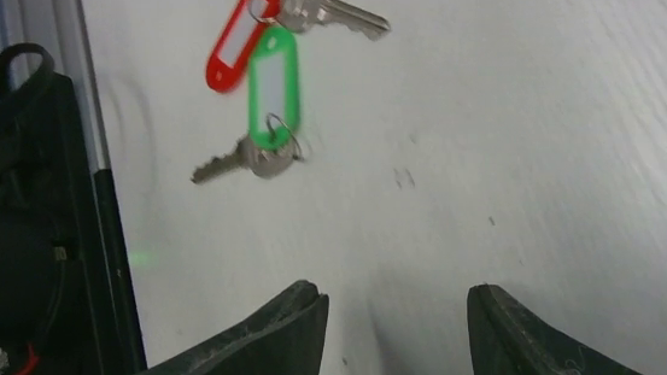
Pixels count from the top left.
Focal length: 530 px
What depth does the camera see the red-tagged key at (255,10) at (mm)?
204 mm

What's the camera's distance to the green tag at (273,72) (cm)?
19.7 cm

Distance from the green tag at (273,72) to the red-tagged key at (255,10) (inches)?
1.1 in

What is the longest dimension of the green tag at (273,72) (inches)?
1.9 in

